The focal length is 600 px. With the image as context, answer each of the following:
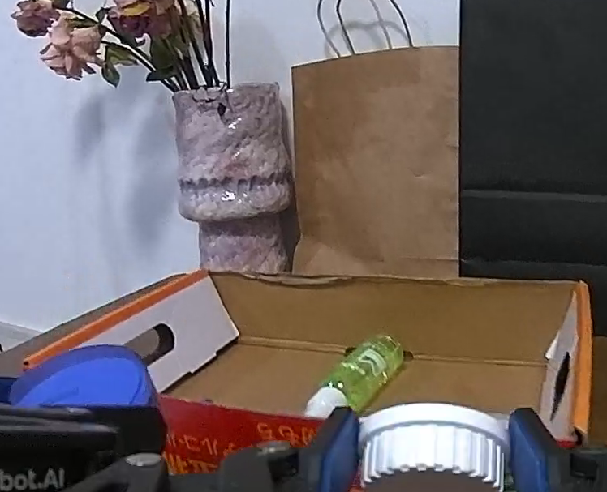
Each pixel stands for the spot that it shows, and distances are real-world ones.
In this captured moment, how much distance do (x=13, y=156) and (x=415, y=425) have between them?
3.720 ft

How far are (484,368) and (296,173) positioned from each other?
1.140 feet

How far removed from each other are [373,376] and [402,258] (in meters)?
0.22

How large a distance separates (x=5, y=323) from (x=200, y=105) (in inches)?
33.33

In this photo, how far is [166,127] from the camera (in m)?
0.85

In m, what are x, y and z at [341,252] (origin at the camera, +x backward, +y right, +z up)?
(-0.666, 0.041, -0.007)

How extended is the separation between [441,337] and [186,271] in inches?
20.10

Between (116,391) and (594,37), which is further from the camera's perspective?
(594,37)

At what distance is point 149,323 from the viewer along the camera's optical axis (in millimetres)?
471

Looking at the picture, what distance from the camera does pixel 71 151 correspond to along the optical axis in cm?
97.3

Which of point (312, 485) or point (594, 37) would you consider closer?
point (312, 485)

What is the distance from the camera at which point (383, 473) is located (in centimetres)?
12.2

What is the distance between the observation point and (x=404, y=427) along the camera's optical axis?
12.7 centimetres

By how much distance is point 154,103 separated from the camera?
0.85 metres

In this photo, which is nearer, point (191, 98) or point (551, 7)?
point (551, 7)

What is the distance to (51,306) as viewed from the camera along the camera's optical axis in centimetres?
110.3

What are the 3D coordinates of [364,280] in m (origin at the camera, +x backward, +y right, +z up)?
(-0.491, 0.050, -0.029)

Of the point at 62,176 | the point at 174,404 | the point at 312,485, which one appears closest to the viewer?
the point at 312,485

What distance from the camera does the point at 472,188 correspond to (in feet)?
1.74

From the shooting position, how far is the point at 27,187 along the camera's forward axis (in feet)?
3.49

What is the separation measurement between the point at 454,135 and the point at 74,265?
738 mm

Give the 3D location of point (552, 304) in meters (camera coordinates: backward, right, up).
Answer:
(-0.428, 0.187, -0.044)

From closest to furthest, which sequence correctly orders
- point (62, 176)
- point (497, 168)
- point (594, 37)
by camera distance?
point (594, 37) < point (497, 168) < point (62, 176)
